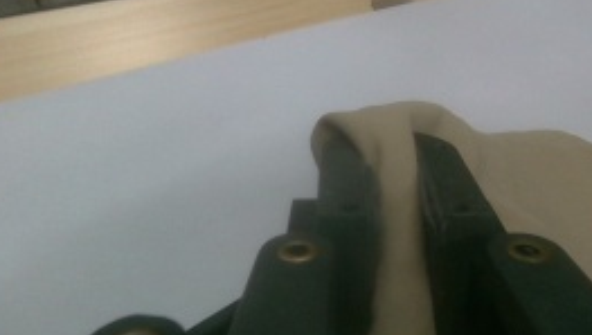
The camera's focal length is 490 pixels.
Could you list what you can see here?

I can see a tan cloth, dark gripper fingers with brass-colored round fasteners, a pale flat surface and a light wooden strip.

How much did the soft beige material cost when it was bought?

I can't tell its price from the photo.

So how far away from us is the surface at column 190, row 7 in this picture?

Maybe 14.3 inches.

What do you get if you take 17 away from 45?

28

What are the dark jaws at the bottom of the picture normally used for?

Gripping and holding things

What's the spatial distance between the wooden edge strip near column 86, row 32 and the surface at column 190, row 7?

About 3.0 inches.

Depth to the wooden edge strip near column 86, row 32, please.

That's 12.9 inches.

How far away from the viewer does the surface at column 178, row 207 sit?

Looks like 9.0 inches.

